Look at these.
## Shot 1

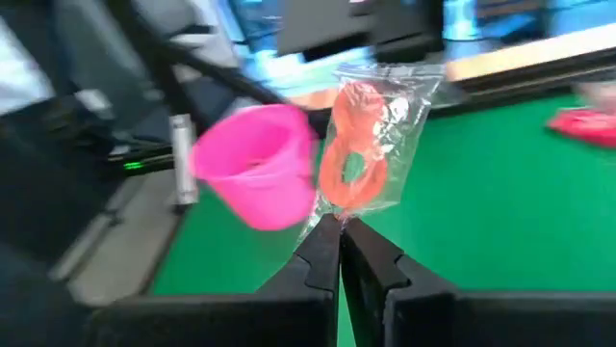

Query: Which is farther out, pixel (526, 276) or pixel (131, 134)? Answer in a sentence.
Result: Comparing how far pixel (526, 276) and pixel (131, 134) are from the camera, the farther is pixel (131, 134).
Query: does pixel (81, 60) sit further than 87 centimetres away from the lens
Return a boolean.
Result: True
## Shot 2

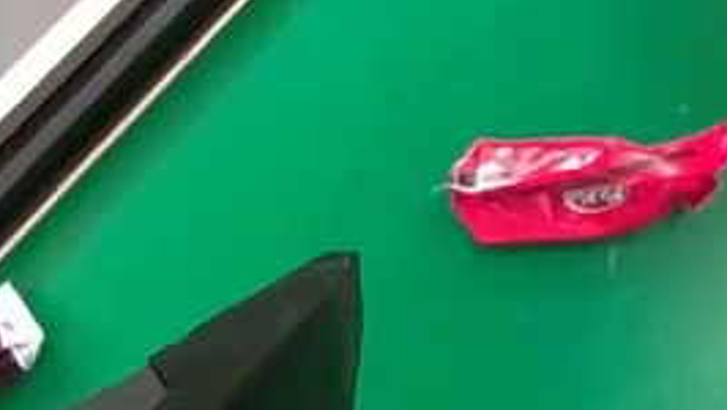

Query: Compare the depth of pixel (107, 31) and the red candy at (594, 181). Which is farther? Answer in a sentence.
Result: Comparing pixel (107, 31) with the red candy at (594, 181), the object at greater depth is pixel (107, 31).
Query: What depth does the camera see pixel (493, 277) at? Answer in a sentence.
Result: Along the camera's viewing axis, pixel (493, 277) is 27.5 centimetres out.
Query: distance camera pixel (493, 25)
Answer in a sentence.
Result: The distance from the camera to pixel (493, 25) comes out to 29.5 centimetres.
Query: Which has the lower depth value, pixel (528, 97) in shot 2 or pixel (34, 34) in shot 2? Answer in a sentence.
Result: Comparing pixel (528, 97) in shot 2 with pixel (34, 34) in shot 2, the nearer to the camera is pixel (528, 97) in shot 2.
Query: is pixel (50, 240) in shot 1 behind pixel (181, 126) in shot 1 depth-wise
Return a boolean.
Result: True
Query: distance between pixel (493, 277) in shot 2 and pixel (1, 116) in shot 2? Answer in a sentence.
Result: A string stretched from pixel (493, 277) in shot 2 to pixel (1, 116) in shot 2 would measure 16.8 centimetres.
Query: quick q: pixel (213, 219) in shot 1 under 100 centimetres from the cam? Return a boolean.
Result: True
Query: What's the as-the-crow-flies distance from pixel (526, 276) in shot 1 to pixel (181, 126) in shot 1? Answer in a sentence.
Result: The actual distance between pixel (526, 276) in shot 1 and pixel (181, 126) in shot 1 is close to 52.4 centimetres.
